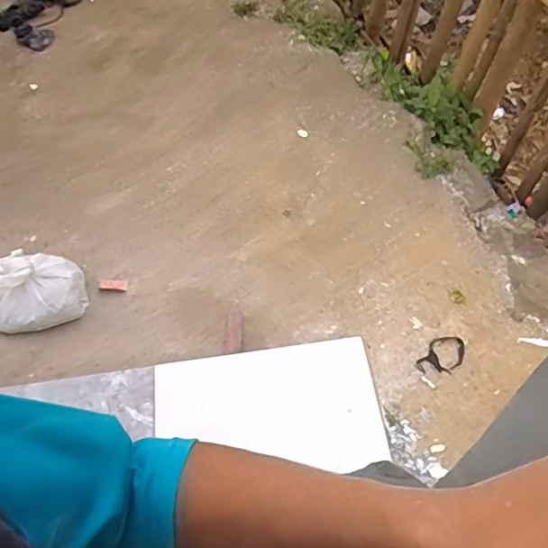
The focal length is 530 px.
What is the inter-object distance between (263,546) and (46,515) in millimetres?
128

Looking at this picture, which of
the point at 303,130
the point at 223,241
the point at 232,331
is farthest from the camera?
the point at 303,130

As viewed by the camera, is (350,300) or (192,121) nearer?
(350,300)

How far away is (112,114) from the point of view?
158.6 cm

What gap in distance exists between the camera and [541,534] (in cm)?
21.9

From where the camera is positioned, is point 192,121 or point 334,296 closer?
point 334,296

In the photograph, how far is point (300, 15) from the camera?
173.1 cm

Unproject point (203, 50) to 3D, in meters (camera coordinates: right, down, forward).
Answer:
(-0.221, -0.698, 1.665)

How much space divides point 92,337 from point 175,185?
462 millimetres

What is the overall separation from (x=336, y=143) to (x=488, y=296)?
562 mm

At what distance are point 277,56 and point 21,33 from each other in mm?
1028

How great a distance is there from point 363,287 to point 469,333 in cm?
23.4

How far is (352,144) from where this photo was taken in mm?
1403

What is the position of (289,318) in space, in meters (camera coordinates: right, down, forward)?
(0.033, 0.094, 1.128)

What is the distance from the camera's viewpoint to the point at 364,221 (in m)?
1.26

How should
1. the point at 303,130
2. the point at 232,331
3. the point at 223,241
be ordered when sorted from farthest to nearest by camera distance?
1. the point at 303,130
2. the point at 223,241
3. the point at 232,331

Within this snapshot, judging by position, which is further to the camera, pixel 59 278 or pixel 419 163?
pixel 419 163

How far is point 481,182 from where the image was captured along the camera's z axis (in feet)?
4.20

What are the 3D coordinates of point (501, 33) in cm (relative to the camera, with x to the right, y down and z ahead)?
(59.7, -63.0, 140.0)

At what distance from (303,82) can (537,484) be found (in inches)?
58.08

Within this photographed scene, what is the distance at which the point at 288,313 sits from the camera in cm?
113.5

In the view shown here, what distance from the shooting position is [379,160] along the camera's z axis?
1362mm

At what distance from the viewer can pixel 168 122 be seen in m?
1.52
